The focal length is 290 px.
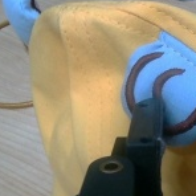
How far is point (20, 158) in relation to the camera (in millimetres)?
277

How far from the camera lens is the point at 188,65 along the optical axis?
11.0 cm

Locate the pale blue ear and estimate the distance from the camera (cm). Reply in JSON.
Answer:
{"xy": [176, 93], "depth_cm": 10.4}

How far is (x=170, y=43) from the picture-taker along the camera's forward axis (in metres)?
0.12

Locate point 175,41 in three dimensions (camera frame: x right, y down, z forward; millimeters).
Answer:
(33, -24, 120)

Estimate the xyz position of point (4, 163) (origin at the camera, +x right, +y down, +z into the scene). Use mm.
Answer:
(-81, 59, 277)

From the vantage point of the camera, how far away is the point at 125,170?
0.07 meters

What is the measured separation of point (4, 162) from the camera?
278 mm

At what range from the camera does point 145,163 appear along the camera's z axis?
73 millimetres

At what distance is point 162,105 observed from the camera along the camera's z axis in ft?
0.33

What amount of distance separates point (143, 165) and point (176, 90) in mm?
41

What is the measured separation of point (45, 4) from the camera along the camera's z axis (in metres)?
0.43
